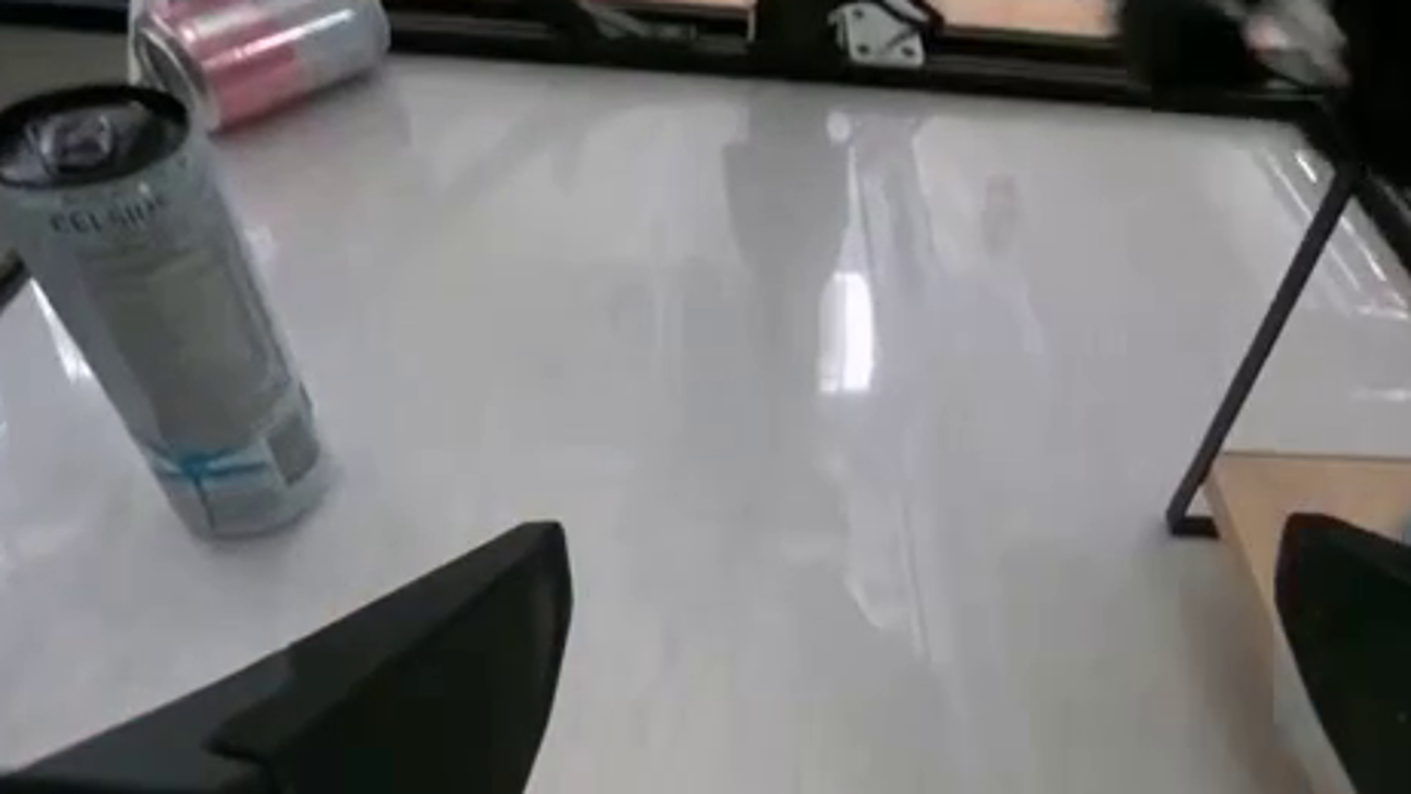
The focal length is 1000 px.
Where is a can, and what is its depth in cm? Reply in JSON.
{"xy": [96, 169], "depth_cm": 27.4}
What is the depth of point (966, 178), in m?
0.620
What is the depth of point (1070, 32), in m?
0.744
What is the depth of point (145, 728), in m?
0.063
